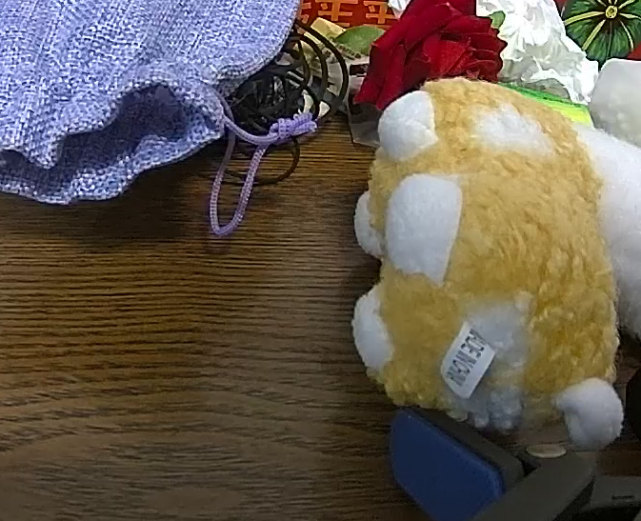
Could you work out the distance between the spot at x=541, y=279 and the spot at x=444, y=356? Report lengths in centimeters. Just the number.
2.3
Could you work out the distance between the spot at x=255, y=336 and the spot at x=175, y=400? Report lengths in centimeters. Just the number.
2.9
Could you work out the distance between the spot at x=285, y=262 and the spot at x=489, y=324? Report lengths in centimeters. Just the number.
9.2
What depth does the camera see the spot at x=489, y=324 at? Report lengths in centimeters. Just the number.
12.7
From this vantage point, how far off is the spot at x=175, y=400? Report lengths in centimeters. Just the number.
16.4
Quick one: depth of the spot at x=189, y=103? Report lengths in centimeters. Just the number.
17.6
